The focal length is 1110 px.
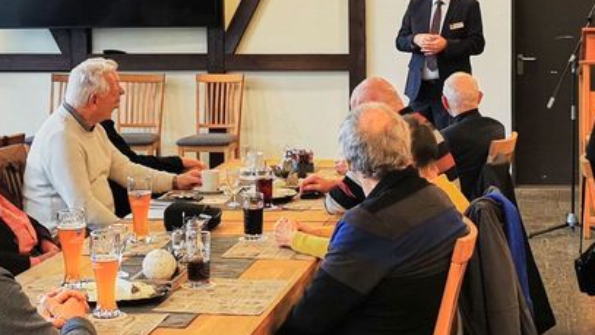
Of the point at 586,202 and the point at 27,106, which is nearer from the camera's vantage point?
the point at 586,202

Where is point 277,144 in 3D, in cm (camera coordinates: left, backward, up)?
(16, -897, 19)

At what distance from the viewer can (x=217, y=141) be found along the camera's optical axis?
8260 millimetres

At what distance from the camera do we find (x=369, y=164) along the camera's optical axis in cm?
278

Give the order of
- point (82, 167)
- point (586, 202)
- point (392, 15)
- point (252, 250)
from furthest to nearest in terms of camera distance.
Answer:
point (392, 15), point (586, 202), point (82, 167), point (252, 250)

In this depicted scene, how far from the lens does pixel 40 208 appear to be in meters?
4.28

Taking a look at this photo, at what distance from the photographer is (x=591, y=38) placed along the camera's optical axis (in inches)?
269

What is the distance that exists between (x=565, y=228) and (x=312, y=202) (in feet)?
10.9

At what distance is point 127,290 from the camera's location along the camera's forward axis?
2746mm

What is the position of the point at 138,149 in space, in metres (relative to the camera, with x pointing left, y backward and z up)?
(1.19, -8.49, 0.13)

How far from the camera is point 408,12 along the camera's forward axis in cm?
701

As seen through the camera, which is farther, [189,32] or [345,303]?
[189,32]

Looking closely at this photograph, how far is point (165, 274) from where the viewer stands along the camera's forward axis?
2921 millimetres

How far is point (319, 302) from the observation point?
2615mm

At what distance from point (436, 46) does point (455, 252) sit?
13.6 ft

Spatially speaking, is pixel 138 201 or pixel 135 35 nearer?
pixel 138 201

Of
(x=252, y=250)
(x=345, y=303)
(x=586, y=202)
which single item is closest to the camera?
(x=345, y=303)

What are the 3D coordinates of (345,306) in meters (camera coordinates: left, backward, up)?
(-0.11, -2.60, -0.33)

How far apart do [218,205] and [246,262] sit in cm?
101

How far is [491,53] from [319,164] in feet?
11.2

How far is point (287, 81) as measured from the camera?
29.2 ft

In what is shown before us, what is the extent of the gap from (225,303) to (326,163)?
2.85m

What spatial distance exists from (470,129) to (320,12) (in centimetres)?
406
